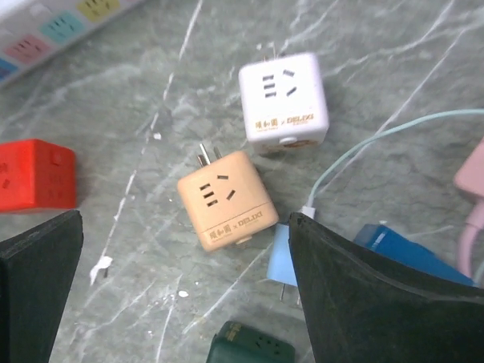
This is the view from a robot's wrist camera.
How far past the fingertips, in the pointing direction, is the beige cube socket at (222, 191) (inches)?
Close to 2.6 in.
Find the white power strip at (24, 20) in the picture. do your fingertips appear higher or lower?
The fingertips are lower in the picture.
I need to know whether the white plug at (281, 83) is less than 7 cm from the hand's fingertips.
no
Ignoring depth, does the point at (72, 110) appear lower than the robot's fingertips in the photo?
No.
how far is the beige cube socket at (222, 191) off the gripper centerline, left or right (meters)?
That's 0.023 m right.
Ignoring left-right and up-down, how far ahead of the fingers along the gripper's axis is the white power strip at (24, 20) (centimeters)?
Approximately 21.9 cm.
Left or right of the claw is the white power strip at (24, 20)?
Left.
